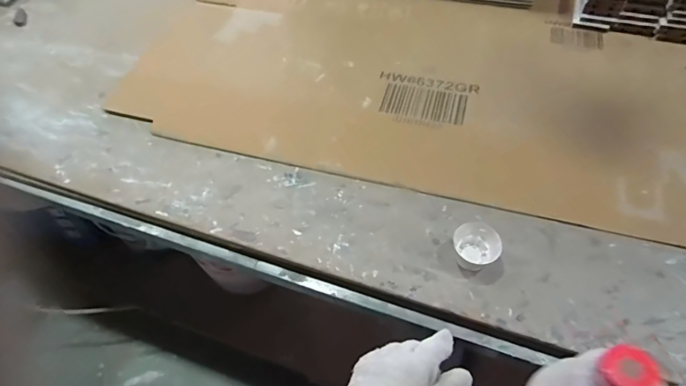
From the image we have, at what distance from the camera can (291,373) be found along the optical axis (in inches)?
44.71

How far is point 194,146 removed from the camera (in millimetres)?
773

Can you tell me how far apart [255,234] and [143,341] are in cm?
90.3

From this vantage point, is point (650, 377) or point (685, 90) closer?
point (650, 377)

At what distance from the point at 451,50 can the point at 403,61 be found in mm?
97

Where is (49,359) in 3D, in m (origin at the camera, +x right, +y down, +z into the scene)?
(-0.897, 0.510, 1.282)

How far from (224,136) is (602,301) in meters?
0.66

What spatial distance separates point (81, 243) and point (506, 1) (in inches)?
52.72

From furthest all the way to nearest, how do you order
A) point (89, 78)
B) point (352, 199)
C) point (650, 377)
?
point (89, 78) > point (352, 199) > point (650, 377)

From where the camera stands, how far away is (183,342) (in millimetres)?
1258

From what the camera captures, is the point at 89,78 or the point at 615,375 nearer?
the point at 615,375

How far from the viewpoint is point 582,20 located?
88.8 centimetres

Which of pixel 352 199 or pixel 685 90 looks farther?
pixel 685 90

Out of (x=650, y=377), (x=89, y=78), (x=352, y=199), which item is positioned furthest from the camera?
(x=89, y=78)

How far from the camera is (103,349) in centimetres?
131.4

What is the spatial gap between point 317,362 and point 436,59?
2.709 feet

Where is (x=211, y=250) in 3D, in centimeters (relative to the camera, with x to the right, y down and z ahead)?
(-21.6, 9.4, 69.0)

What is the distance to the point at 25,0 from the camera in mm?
1039

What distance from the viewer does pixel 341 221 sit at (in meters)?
0.67

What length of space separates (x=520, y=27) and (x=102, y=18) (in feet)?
3.15

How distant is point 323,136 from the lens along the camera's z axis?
75.4 centimetres

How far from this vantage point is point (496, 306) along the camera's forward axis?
1.903ft

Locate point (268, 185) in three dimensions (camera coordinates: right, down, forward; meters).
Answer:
(-0.127, -0.013, 0.715)
